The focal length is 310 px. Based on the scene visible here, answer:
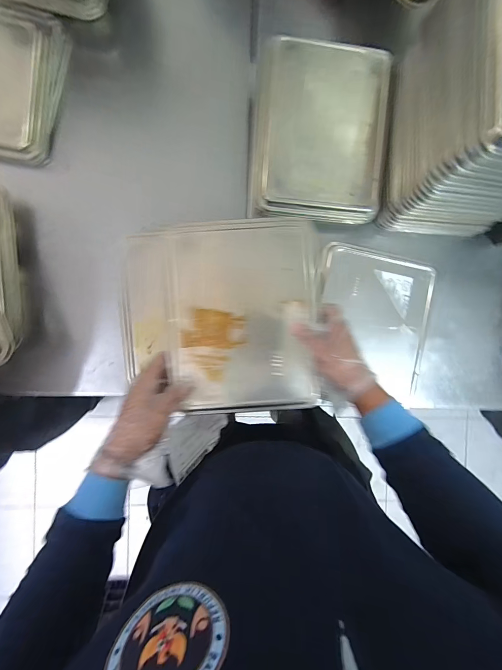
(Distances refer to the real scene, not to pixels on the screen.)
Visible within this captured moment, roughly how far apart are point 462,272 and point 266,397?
0.497 meters

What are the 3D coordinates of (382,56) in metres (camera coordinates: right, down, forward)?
(0.219, -0.464, 0.522)

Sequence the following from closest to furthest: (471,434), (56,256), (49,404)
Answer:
(56,256)
(49,404)
(471,434)

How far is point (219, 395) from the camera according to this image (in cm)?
46.3

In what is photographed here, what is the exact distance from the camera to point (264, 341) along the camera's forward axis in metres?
0.459

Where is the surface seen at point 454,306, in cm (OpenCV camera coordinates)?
(41.7, -5.9, 64.2)

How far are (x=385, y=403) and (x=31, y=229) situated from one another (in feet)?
2.294

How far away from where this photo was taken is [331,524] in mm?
345

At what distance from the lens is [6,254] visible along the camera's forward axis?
0.534m

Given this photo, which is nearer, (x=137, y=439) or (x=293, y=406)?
(x=137, y=439)

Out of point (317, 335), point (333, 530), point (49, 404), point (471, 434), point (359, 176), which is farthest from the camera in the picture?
point (471, 434)

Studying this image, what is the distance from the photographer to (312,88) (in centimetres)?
52.1

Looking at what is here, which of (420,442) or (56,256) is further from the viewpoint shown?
(56,256)

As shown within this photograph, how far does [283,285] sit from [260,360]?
11.5 cm

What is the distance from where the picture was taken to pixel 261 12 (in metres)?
0.600

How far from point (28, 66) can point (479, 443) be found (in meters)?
2.089

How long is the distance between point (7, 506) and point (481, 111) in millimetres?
2205

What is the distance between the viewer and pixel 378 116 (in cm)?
54.0

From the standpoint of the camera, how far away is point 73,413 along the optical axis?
1.059m

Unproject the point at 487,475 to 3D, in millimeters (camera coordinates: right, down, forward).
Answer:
(1211, 722, 1603)

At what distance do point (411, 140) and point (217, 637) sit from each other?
2.142 ft

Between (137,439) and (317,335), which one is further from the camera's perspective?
(317,335)

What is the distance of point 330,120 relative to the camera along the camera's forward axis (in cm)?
53.2
